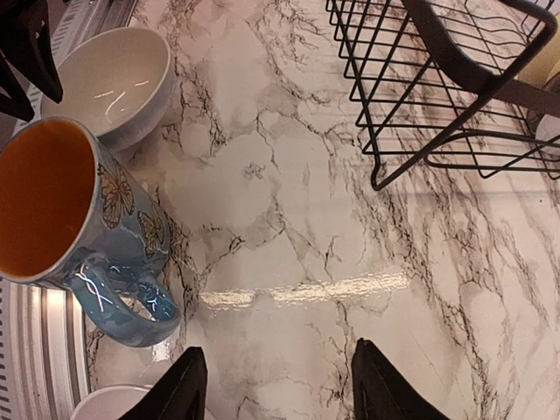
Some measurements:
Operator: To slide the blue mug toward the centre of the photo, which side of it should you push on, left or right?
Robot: Left
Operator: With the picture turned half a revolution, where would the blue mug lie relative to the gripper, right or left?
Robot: Right
